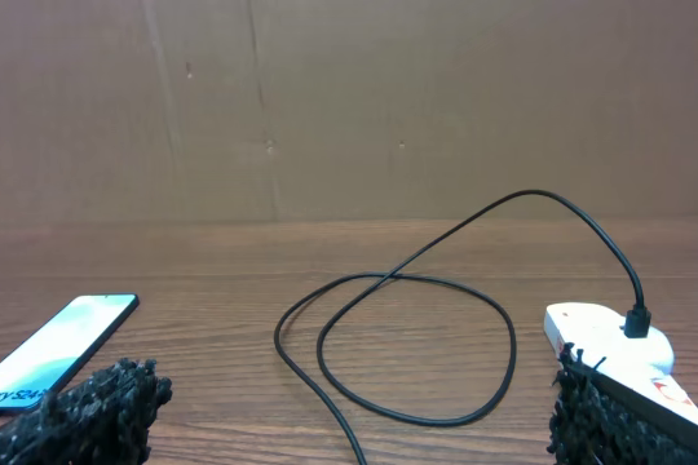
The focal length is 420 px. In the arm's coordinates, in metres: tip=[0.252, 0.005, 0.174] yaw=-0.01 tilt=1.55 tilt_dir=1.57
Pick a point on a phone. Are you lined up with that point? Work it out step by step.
Phone: at (43, 349)
Spot straight below the gripper: below the picture
Offset right in the picture ≈ -0.309 m
Offset up in the picture ≈ 0.229 m
Picture right, in the arm's axes = (cos(yaw), sin(yaw)) = (cos(-0.01), sin(-0.01)) = (1.000, -0.010)
Picture up, in the arm's axes = (-sin(yaw), cos(yaw)) = (0.010, 1.000)
Move = offset right × picture right + offset up × picture up = -0.309 × (1.000, -0.010) + 0.229 × (0.010, 1.000) = (-0.307, 0.232) m
New position = tip + move = (0.252, 0.005) + (-0.307, 0.232) = (-0.055, 0.237) m
Distance to move = √((-0.307)² + 0.232²) = 0.385 m
Lined up (within 0.02 m)? 0.385 ≥ 0.02, so no
